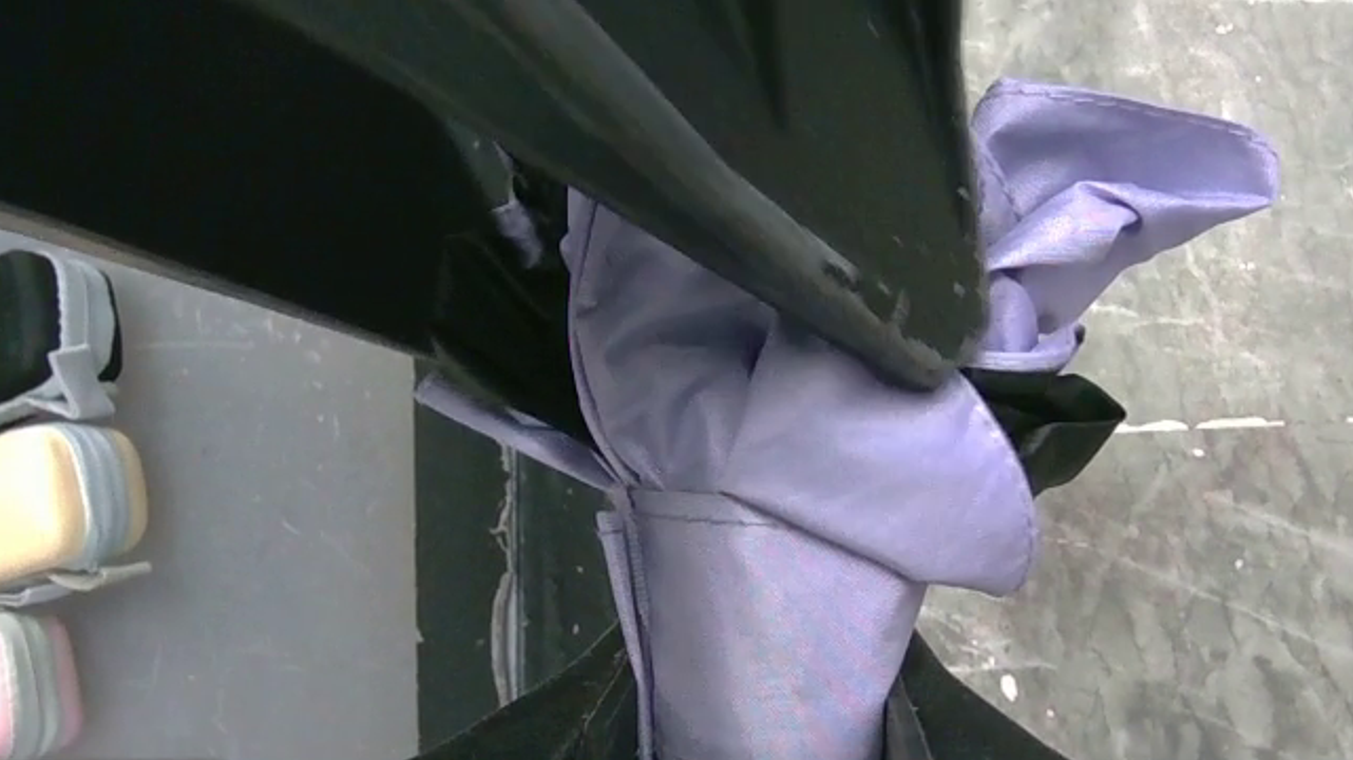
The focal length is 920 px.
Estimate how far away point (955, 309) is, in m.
0.09
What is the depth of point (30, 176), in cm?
9.5
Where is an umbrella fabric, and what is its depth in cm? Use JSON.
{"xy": [820, 492], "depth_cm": 9.1}
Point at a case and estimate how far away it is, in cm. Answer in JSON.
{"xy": [24, 505], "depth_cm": 43.4}
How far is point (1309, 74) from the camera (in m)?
0.28
